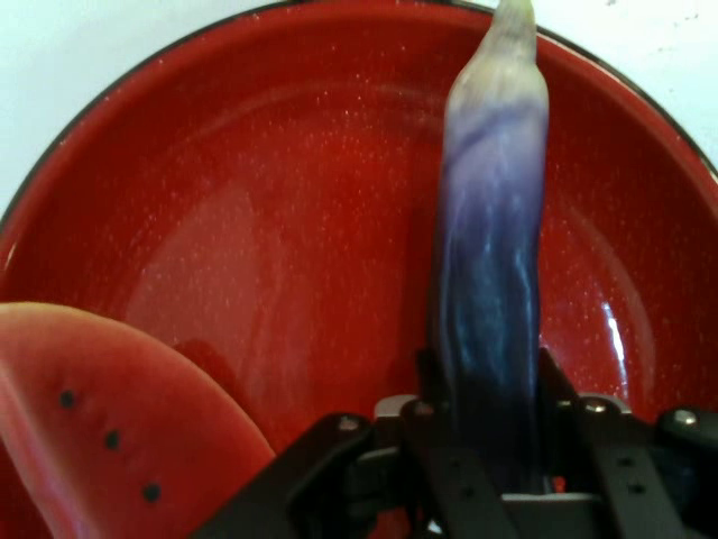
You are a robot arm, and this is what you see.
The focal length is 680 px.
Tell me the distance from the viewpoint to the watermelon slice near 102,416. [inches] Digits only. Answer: 6.8
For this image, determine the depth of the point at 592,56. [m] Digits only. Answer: 0.207
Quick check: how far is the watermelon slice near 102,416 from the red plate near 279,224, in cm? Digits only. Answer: 9.3
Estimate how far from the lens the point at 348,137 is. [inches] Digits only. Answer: 9.5
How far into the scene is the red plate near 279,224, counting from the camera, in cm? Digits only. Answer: 24.0
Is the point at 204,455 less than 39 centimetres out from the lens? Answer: Yes
